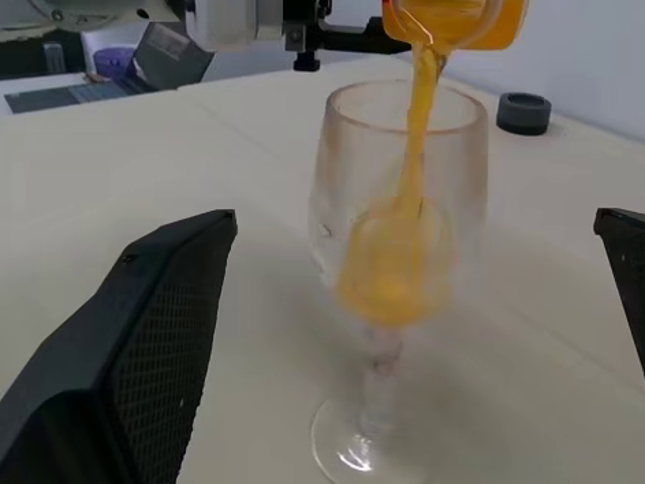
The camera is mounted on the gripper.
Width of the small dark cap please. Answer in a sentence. The width of the small dark cap is 62 millimeters.
